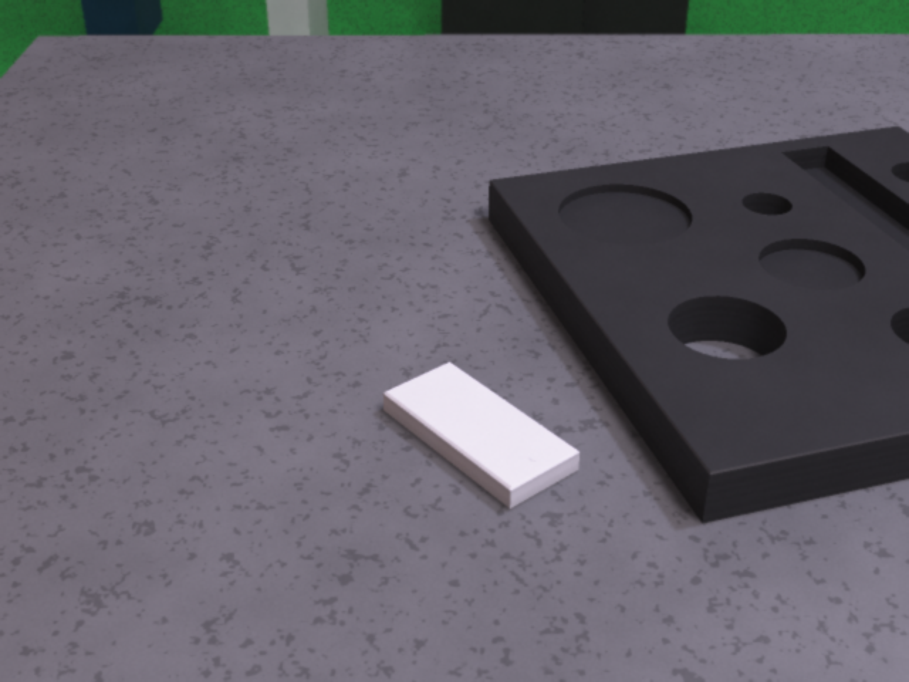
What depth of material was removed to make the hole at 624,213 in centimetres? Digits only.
0.4
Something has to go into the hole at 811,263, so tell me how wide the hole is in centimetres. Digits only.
3.7
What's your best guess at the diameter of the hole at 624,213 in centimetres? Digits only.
5.2
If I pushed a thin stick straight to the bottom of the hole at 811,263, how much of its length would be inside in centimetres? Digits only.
0.5
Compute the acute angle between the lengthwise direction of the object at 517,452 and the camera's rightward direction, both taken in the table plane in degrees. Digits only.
51
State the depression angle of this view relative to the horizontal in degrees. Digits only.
33
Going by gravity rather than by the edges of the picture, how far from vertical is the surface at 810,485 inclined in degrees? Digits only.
0
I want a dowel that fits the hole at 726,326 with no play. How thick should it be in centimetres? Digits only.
3.9
